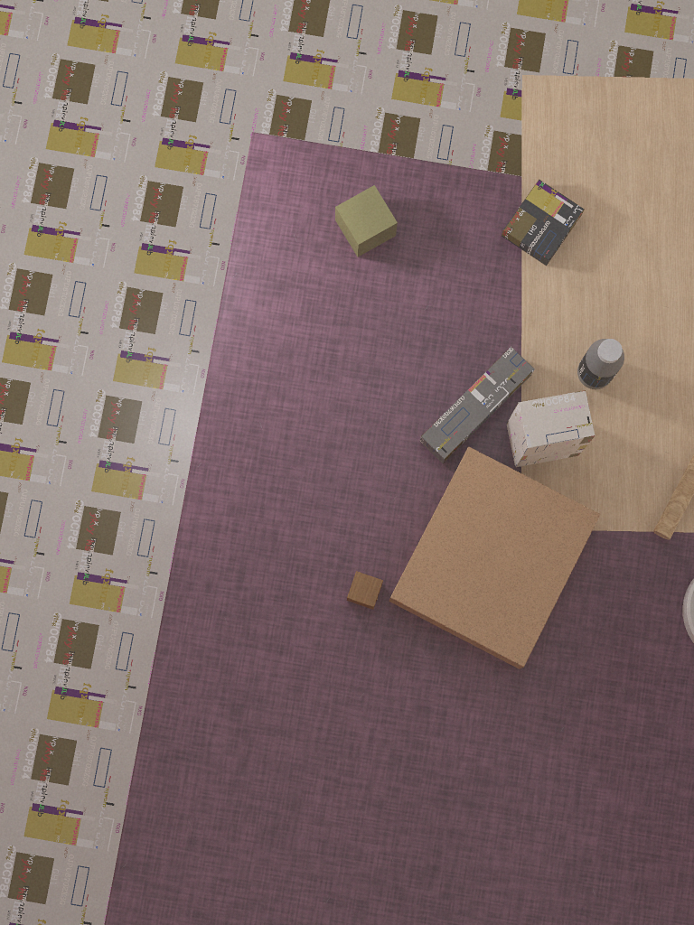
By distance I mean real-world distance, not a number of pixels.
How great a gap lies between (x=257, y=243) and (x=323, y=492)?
14.24 inches

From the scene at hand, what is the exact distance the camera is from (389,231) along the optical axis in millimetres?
2415

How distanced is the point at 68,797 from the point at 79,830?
6.0cm

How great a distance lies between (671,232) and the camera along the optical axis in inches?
96.74

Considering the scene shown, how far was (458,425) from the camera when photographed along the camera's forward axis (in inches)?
93.27

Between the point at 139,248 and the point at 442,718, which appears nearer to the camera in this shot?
the point at 442,718

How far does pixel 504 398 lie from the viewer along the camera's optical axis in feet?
7.795

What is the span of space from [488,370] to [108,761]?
111.4 centimetres

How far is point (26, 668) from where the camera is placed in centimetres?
308.8

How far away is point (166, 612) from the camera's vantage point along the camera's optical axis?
7.763 ft

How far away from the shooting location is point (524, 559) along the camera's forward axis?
232.3cm

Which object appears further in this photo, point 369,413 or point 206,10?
point 206,10

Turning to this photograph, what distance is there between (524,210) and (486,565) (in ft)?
1.634

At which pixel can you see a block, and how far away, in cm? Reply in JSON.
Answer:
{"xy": [364, 590], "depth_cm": 233.5}

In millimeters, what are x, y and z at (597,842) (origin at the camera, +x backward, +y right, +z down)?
(-2323, 330, 500)

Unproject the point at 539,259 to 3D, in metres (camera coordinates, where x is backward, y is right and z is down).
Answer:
(-2.440, 0.267, -0.280)

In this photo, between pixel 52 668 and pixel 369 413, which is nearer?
pixel 369 413

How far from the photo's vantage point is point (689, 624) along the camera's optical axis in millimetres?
2338
